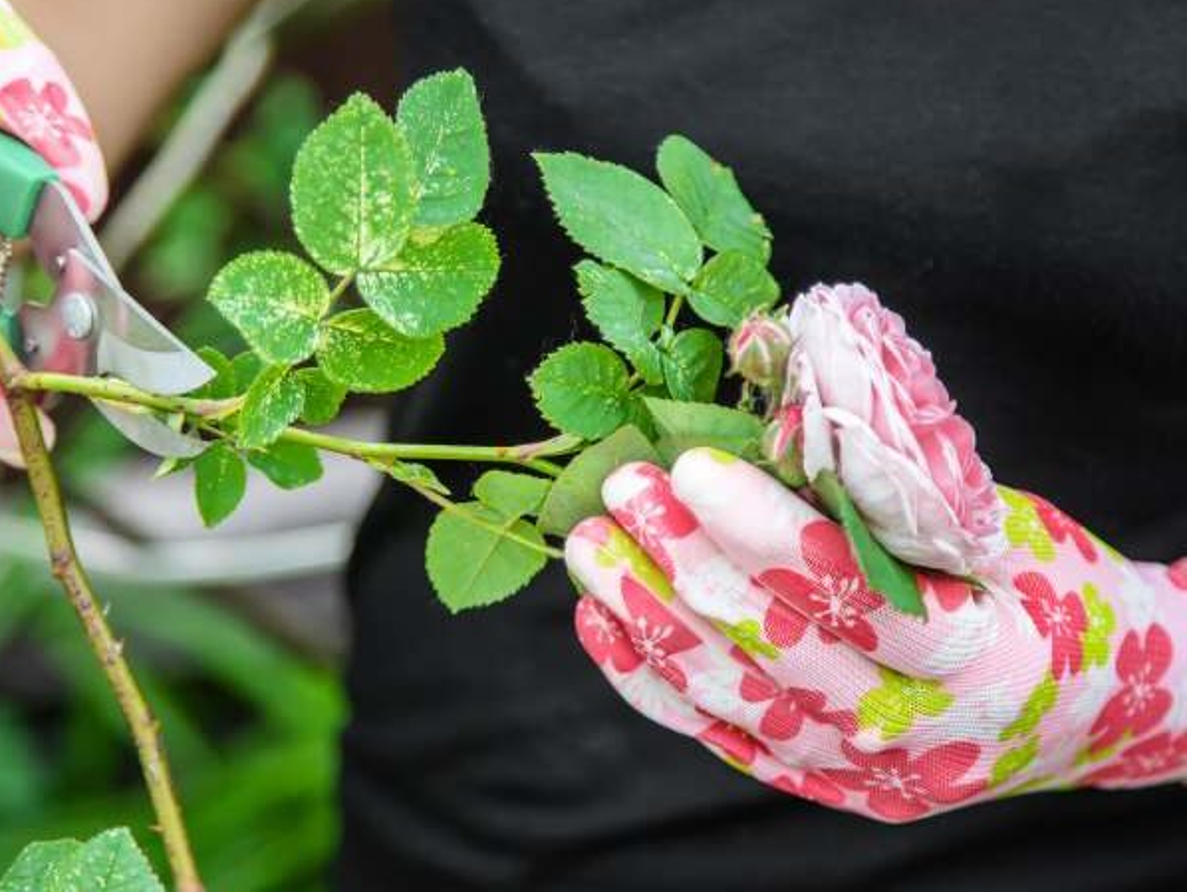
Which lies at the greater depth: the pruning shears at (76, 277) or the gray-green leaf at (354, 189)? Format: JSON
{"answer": "pruning shears"}
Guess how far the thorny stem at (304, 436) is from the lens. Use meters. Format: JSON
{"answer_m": 0.670}
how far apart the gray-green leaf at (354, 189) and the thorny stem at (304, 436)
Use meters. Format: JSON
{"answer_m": 0.080}
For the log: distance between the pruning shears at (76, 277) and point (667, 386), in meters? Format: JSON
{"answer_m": 0.185}
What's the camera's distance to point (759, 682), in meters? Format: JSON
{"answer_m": 0.751}
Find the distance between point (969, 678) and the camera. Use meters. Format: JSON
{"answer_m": 0.740}
